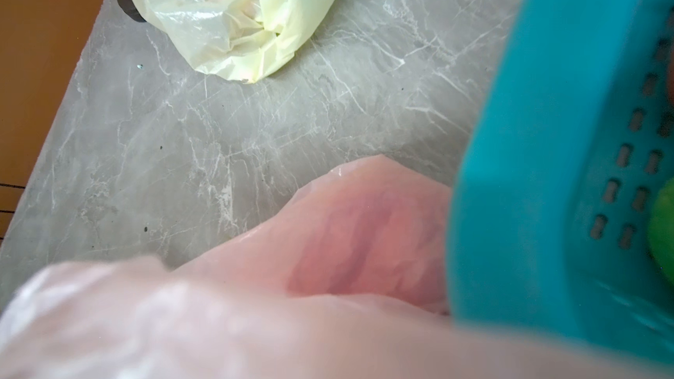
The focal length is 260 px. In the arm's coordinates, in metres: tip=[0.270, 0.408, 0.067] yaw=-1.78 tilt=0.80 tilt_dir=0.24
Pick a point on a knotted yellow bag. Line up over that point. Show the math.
Knotted yellow bag: pixel (237, 16)
Where the gripper would land: (383, 309)
Gap right in the picture ~ -0.079 m
Gap up in the picture ~ 0.167 m
Picture right, in the arm's axes = (cos(yaw), sin(yaw)) = (cos(-1.78), sin(-1.78)) = (-0.208, -0.978)
Picture up, in the arm's axes = (-sin(yaw), cos(yaw)) = (0.978, -0.208)
Move = gap right * picture right + gap up * picture up = -0.079 * (-0.208, -0.978) + 0.167 * (0.978, -0.208) = (0.180, 0.043) m
Target = tip + move = (0.270, 0.408) + (0.180, 0.043) = (0.450, 0.451) m
Length of the move = sqrt(0.180**2 + 0.043**2) = 0.185 m
Lined up to begin with (within 0.02 m)? 0.185 >= 0.02, so no
